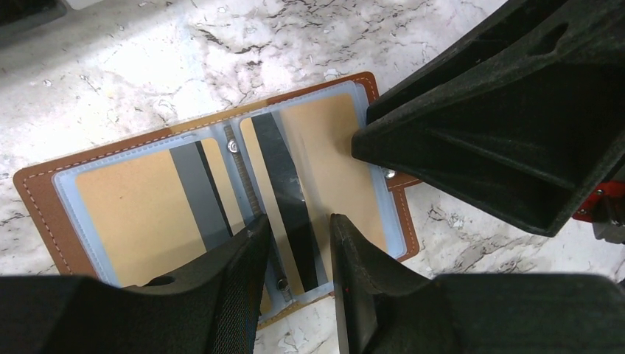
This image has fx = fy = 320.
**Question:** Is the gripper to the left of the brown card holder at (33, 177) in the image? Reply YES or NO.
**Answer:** NO.

